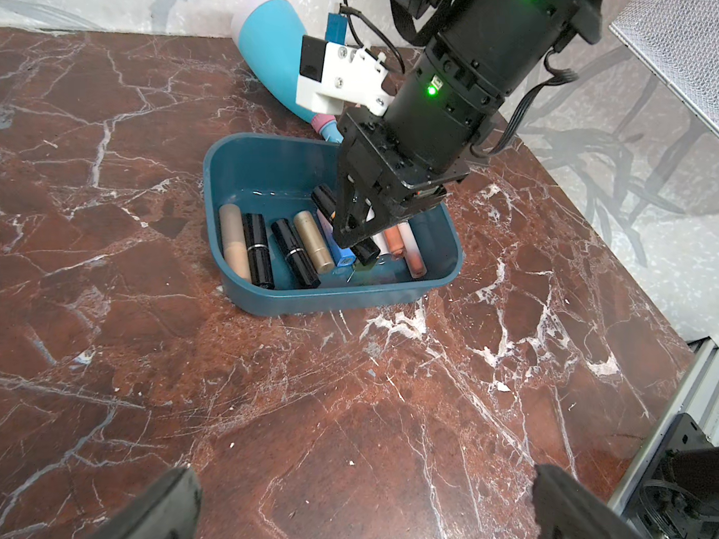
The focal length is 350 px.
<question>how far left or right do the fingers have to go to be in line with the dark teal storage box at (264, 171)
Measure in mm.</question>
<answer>Roughly 102 millimetres to the left for the dark teal storage box at (264, 171).</answer>
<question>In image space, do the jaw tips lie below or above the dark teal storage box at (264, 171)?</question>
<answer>The jaw tips appear below the dark teal storage box at (264, 171) in the photo.</answer>
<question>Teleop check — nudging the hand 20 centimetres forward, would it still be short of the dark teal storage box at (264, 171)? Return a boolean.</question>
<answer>true</answer>
